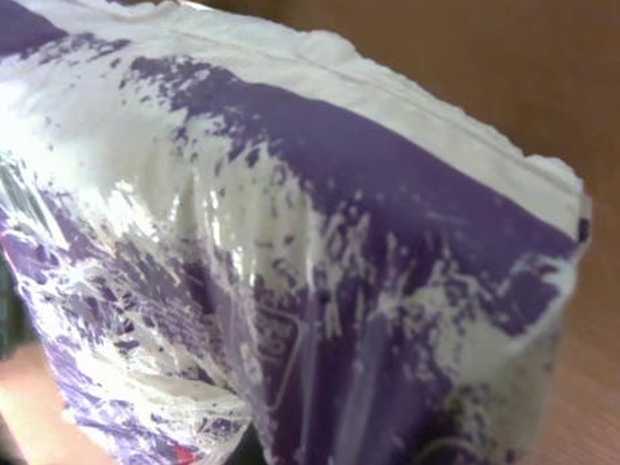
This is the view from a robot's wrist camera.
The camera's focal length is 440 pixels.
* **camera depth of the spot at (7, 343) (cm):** 51
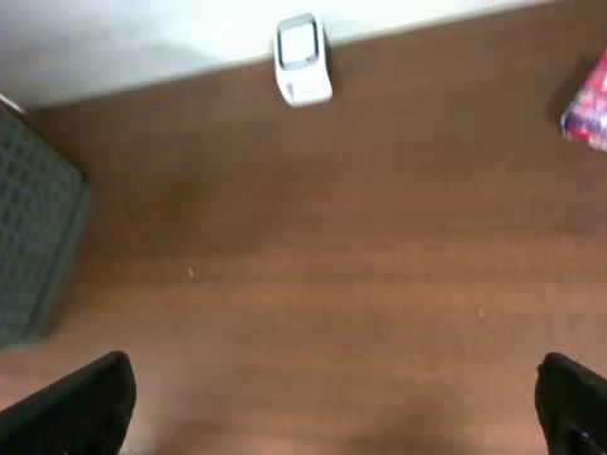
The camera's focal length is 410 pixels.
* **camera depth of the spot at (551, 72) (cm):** 60
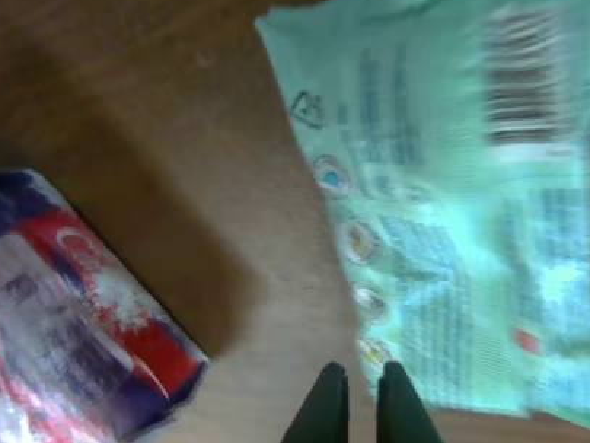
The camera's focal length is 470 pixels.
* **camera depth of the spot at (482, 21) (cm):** 9
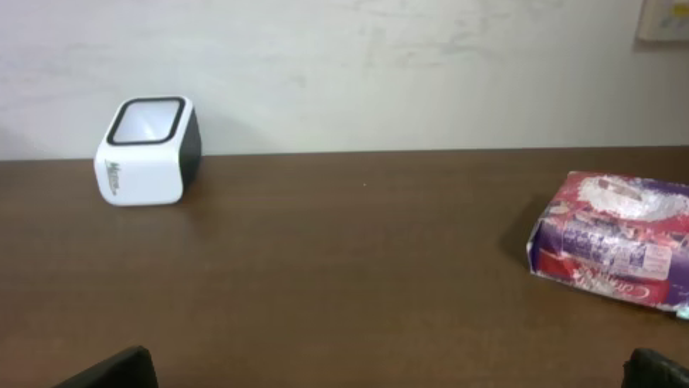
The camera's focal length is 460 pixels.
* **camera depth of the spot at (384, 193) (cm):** 53
